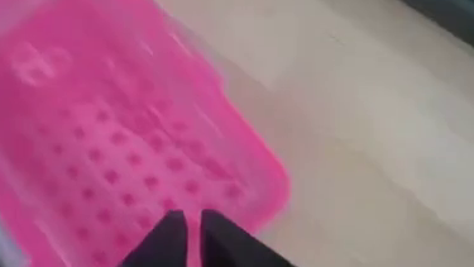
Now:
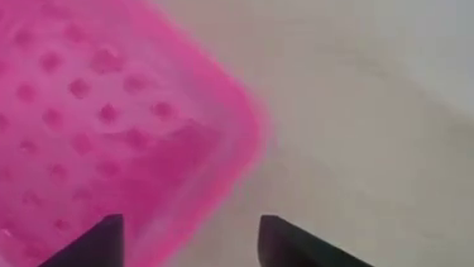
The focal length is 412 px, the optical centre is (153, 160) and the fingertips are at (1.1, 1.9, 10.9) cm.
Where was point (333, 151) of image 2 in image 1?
[335, 220]
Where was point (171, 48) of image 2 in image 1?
[229, 127]
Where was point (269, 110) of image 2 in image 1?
[292, 181]
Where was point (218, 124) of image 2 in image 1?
[254, 184]
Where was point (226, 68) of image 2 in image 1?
[266, 147]
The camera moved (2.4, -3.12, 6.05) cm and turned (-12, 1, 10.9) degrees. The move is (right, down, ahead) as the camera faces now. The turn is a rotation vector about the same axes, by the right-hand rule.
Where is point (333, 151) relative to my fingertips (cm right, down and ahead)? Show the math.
Same point in image 1: (335, 220)
Lens distortion: small
Without the rotation = (335, 220) rotated by (12, -1, -10.9) degrees = (326, 99)
Shift in y = 99 - 151 = -52 px
Pixels from centre = 99 - 160 = -61 px
Depth = (focal length · move down - pixels from centre · move ahead) / shift = (412 · (-3.12) - (-61) · 6.05) / (-52) = (-1285.44 - (-369.05)) / (-52) = -916.39 / (-52) = 17.6 cm
Right of the camera = (x - centre x) · depth / focal length = (333 - 153) · 17.6 / 412 = 7.7 cm
Down from the camera = (y - centre y) · depth / focal length = (151 - 160) · 17.6 / 412 = -0.4 cm
From the fingertips = (right, down, depth) - fingertips = (7.7, -0.4, 17.6) - (1.1, 1.9, 10.9) = (6.6, -2.3, 6.7) cm
Between the fingers? no
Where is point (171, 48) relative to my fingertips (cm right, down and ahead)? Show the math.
Same point in image 1: (229, 127)
Lens distortion: small
Without the rotation = (229, 127) rotated by (12, -1, -10.9) degrees = (208, 24)
Shift in x = 208 - 171 = 37 px
Pixels from centre = 208 - 153 = 55 px
Depth = (focal length · move right - pixels from centre · move ahead) / shift = (412 · 2.4 - 55 · 6.05) / 37 = (988.8 - 332.75) / 37 = 656.05 / 37 = 17.7 cm
Right of the camera = (x - centre x) · depth / focal length = (171 - 153) · 17.7 / 412 = 0.8 cm
Down from the camera = (y - centre y) · depth / focal length = (48 - 160) · 17.7 / 412 = -4.8 cm
From the fingertips = (right, down, depth) - fingertips = (0.8, -4.8, 17.7) - (1.1, 1.9, 10.9) = (-0.3, -6.7, 6.8) cm
Between the fingers? no
